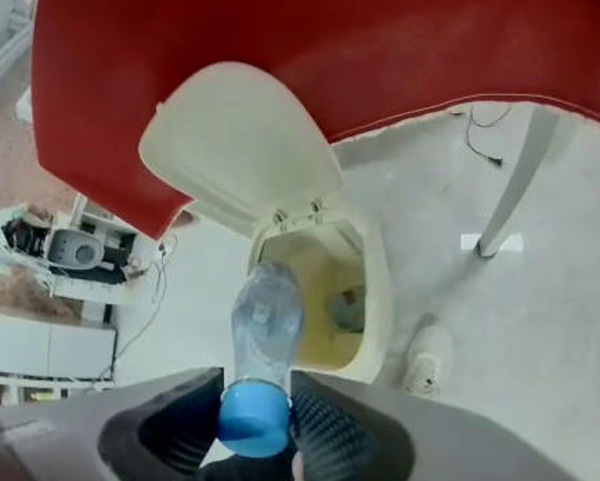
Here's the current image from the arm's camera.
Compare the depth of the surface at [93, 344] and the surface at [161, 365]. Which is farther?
the surface at [93, 344]

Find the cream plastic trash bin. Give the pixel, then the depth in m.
[375, 308], 0.24 meters

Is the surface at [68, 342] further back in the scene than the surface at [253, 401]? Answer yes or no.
yes

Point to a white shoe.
[425, 368]

